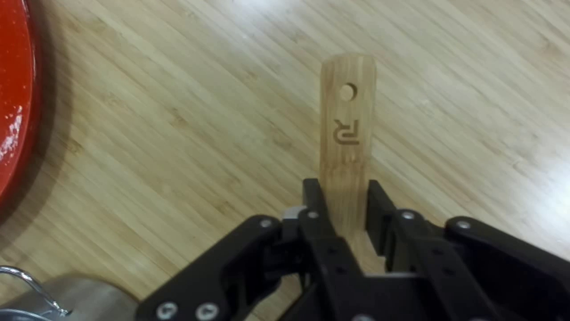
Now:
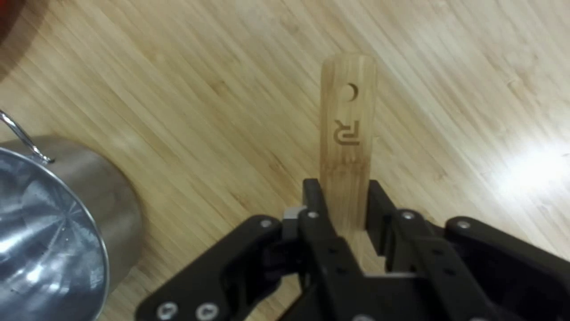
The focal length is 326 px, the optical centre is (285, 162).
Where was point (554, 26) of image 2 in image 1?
[542, 102]
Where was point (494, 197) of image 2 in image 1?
hidden
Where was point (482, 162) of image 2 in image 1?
hidden
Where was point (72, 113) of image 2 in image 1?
[89, 249]
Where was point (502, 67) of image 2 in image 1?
[499, 148]
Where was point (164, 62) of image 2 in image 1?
[169, 190]
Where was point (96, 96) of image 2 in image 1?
[110, 230]
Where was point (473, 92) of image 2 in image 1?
[476, 176]
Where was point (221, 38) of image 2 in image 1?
[218, 161]
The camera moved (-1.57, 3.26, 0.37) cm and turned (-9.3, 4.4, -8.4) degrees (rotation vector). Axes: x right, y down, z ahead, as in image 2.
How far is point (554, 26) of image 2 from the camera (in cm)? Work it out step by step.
In image 1: (542, 102)
Lens distortion: small
Without the rotation = (542, 102) rotated by (9.3, -4.4, 8.4) degrees = (521, 87)
Shift in y = 87 − 26 = 61 px
Pixels from centre = 87 − 162 = -75 px
Depth = (focal length × move down − pixels from centre × move ahead) ÷ shift = (326 × 3.26 − (-75) × 0.37) ÷ 61 = (1062.76 − (-27.75)) ÷ 61 = 1090.51 ÷ 61 = 17.9 cm
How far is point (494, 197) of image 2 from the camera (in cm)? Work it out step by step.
In image 1: hidden, so can't triangulate
Depth by eye ≈ 20.4 cm
